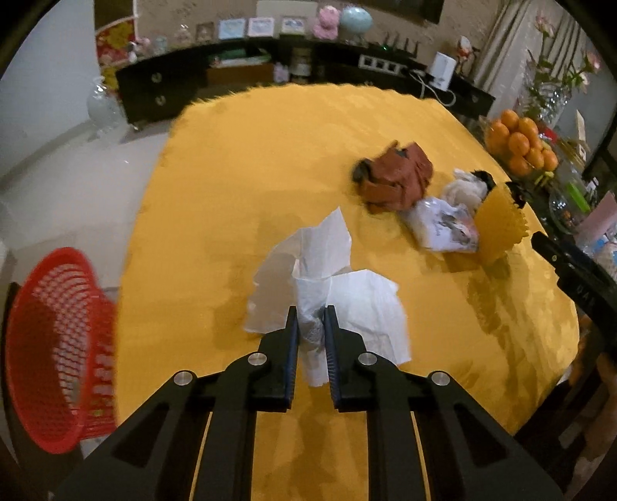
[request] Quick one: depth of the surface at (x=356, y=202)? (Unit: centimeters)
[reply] 23.0 cm
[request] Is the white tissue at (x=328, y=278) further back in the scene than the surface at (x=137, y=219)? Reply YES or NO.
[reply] NO
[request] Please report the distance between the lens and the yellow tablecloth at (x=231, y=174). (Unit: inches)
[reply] 9.2 in
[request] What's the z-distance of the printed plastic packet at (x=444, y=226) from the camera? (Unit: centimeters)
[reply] 18.8 cm
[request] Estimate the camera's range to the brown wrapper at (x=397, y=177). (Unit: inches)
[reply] 7.2 in
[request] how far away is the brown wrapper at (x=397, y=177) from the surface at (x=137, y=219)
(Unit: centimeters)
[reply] 24.7 cm
